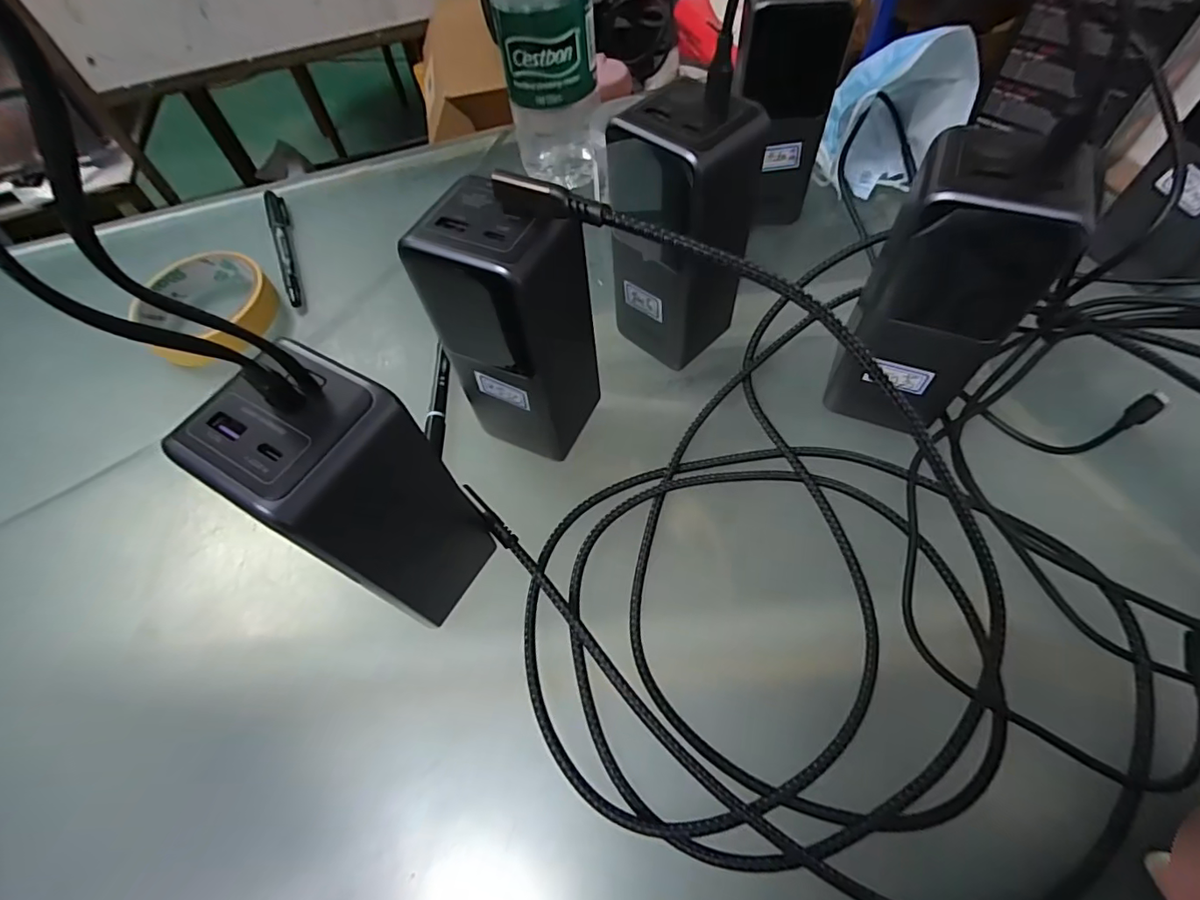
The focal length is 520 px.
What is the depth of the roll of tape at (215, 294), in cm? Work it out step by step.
Edges: (130, 308), (280, 308)
Actual size across the line of sight ≈ 10.1 cm
Size in pixels = 280 - 130 = 150 px
Distance from the camera = focal length · actual size / size in pixels = 520 · 10.1 / 150 = 35.0 cm
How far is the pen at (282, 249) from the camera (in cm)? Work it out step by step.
Edges: (272, 191), (300, 309)
Actual size across the line of sight ≈ 9.0 cm
Size in pixels = √((300 - 272)² + (309 - 191)²) = 121 px
Distance from the camera = focal length · actual size / size in pixels = 520 · 9.0 / 121 = 38.7 cm
